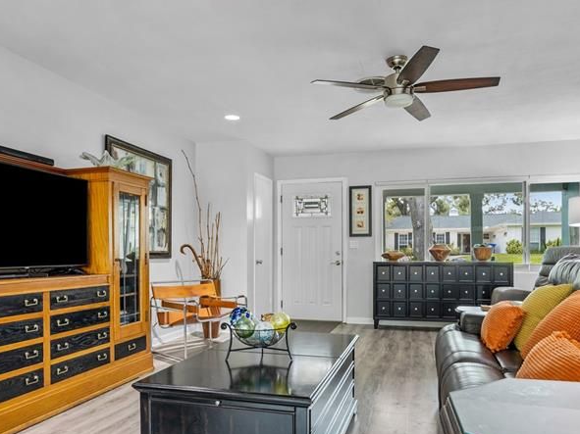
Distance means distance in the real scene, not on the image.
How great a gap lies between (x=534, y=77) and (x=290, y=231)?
13.2 feet

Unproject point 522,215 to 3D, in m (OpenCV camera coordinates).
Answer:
(3.07, -0.01, 6.33)

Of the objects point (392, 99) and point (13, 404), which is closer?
point (13, 404)

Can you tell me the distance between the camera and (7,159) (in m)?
3.15

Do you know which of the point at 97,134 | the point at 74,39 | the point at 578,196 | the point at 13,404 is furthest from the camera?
the point at 578,196

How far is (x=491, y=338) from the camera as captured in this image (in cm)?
269

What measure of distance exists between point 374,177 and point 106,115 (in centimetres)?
380

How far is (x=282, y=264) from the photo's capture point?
23.4ft

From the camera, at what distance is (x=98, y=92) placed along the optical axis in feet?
13.9

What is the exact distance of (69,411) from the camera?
2995 millimetres

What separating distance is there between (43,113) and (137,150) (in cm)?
122

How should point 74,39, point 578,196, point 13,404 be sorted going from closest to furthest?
point 13,404, point 74,39, point 578,196

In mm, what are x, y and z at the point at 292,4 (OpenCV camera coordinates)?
(15, -1178, 2740)

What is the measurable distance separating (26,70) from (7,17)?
0.67 metres

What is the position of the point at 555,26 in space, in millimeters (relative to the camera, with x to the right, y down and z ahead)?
(1646, -1169, 3049)

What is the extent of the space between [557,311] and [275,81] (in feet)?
8.85

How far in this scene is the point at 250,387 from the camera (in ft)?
6.11

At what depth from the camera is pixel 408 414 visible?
9.54ft

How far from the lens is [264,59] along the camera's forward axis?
3516mm

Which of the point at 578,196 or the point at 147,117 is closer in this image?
the point at 147,117

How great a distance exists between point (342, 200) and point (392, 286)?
4.87ft

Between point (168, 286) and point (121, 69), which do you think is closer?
point (121, 69)

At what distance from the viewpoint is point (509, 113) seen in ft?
16.2
